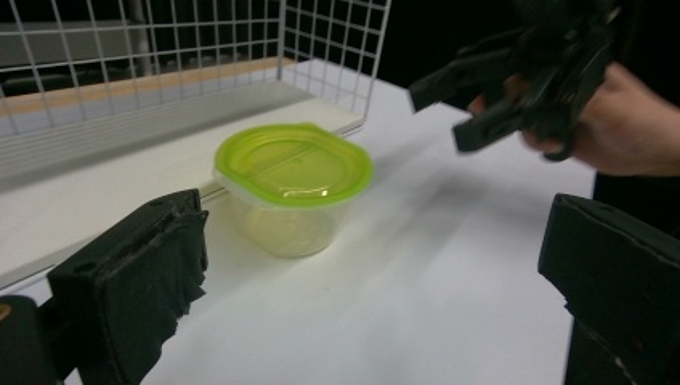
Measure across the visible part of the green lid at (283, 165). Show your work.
Actual span ≈ 10.5 cm
Edges: (215, 165), (371, 165)
Span in the image = 371 - 215 = 156 px
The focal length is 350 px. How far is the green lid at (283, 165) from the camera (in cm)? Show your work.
Distance from the camera = focal length * actual span / span in the image = 350 * 10.5 / 156 = 23.6 cm
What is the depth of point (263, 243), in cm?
24.6
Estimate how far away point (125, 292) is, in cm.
6.0
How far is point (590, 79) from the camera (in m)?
0.232
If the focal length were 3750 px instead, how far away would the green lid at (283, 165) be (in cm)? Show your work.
Distance from the camera = focal length * actual span / span in the image = 3750 * 10.5 / 156 = 252.4 cm
